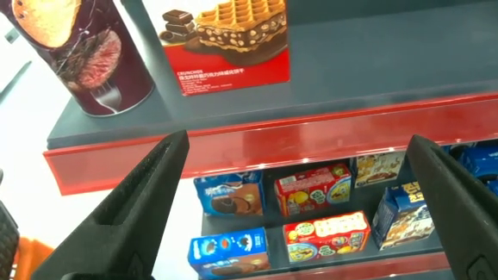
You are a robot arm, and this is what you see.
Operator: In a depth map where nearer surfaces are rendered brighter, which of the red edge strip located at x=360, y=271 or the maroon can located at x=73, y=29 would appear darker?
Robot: the red edge strip
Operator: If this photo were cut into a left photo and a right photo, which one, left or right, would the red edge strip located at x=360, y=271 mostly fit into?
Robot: right
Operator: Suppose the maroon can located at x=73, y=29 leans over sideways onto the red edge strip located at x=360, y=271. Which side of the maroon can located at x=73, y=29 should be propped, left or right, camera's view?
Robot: right
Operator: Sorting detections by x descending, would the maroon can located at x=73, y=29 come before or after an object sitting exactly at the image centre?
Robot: after
